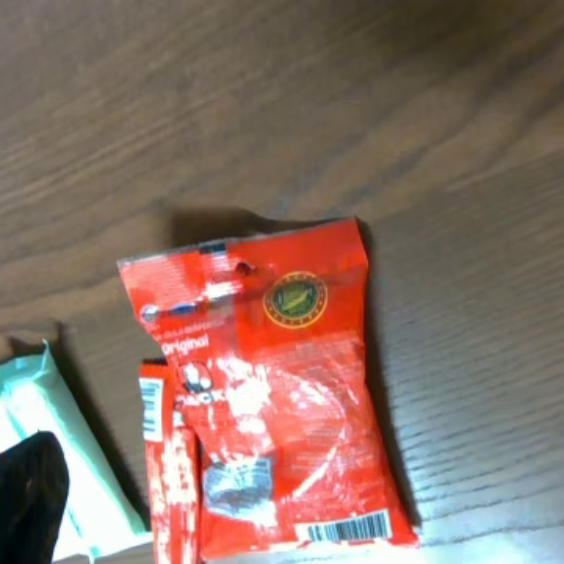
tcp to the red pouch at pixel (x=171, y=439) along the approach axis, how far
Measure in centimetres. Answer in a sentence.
The forward offset of the red pouch at pixel (x=171, y=439) from the gripper's fingertips along the gripper's axis is 13.8 centimetres.
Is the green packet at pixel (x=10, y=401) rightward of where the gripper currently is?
no
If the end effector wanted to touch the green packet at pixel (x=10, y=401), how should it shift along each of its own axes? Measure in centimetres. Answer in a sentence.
You'd move 16.2 centimetres to the left, 10.3 centimetres down and 14.8 centimetres forward.
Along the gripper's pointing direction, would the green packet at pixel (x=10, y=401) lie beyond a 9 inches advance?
no
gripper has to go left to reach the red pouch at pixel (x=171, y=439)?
yes
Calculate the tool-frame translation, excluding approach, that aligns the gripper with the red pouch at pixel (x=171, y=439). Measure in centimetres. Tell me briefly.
You'd move 7.3 centimetres to the left and 11.8 centimetres down.
